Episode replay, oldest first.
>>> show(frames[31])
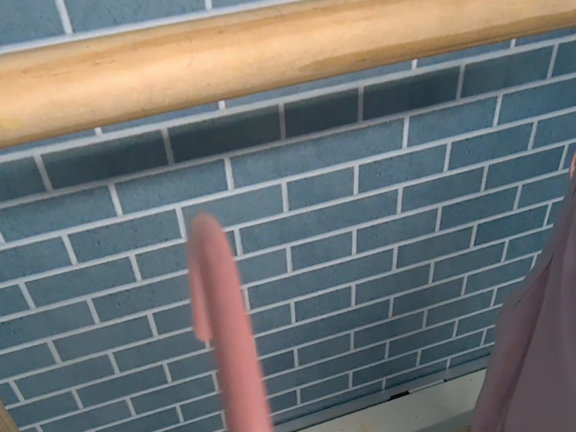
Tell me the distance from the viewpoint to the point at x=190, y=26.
It's 19.1 centimetres away.

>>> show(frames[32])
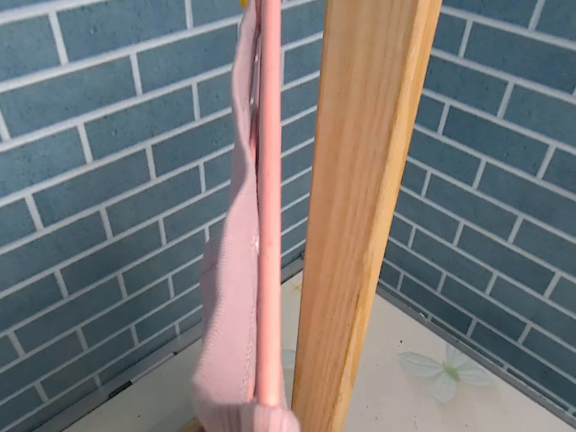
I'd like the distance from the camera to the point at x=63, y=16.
Roughly 37.5 centimetres from the viewpoint.

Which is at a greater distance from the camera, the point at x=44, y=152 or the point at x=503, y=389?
The point at x=503, y=389 is the farther one.

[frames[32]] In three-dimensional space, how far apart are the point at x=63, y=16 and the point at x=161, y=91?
I'd say 10.6 centimetres.

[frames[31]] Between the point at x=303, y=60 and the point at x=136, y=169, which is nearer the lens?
The closer one is the point at x=303, y=60.

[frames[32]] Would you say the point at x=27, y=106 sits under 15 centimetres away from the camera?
no

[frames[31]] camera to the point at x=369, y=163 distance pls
Around 57.8 centimetres.

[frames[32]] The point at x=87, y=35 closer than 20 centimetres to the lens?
no

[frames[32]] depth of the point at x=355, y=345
Estimated at 30.2 centimetres.

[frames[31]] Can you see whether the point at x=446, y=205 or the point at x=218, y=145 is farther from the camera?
The point at x=446, y=205 is the farther one.

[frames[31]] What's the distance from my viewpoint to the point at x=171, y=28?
The point at x=171, y=28 sits about 19.0 centimetres away.

